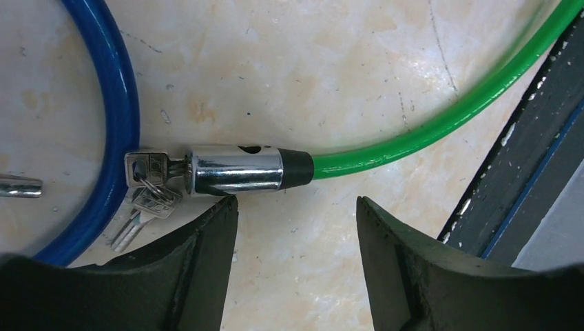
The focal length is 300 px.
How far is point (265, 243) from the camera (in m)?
0.175
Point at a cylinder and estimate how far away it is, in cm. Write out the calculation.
Location: (228, 169)
Edges: (186, 170), (313, 170)
Apparent size = 313 − 186 = 127 px
True size ≈ 5.8 cm
Distance = focal length × true size / apparent size = 300 × 5.8 / 127 = 13.7 cm
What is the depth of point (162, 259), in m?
0.073
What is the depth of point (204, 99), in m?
0.131
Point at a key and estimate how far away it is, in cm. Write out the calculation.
Location: (151, 167)
Edges: (155, 150), (155, 185)
Apparent size = 185 − 150 = 35 px
True size ≈ 1.5 cm
Distance = focal length × true size / apparent size = 300 × 1.5 / 35 = 12.9 cm
